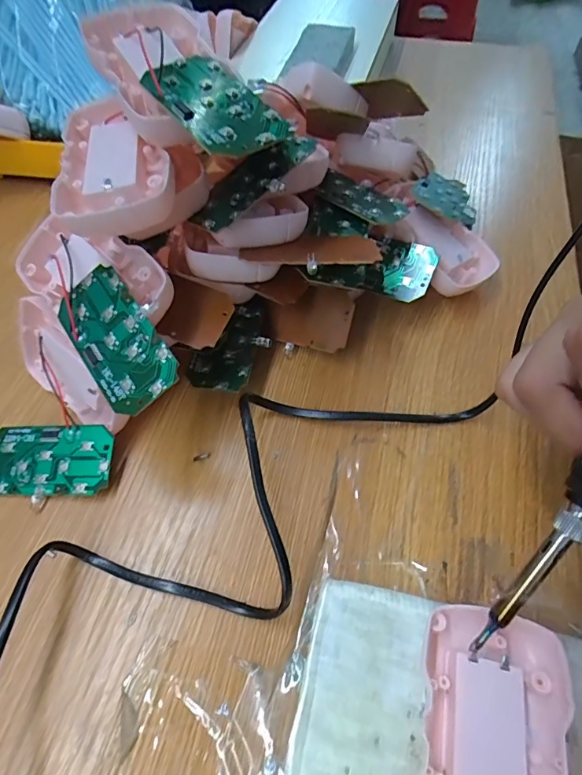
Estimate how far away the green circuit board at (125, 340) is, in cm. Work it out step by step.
Opposite edges: (77, 283), (156, 400)
Actual size: about 6.6 cm
Size in pixels = sqrt((156 - 77)^2 + (400 - 283)^2) = 141 px
Focal length: about 440 px
Depth = focal length * actual size / size in pixels = 440 * 6.6 / 141 = 20.6 cm
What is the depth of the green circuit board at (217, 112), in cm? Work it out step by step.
Opposite edges: (141, 79), (293, 134)
Actual size: about 7.0 cm
Size in pixels = sqrt((293 - 141)^2 + (134 - 79)^2) = 162 px
Depth = focal length * actual size / size in pixels = 440 * 7.0 / 162 = 19.0 cm
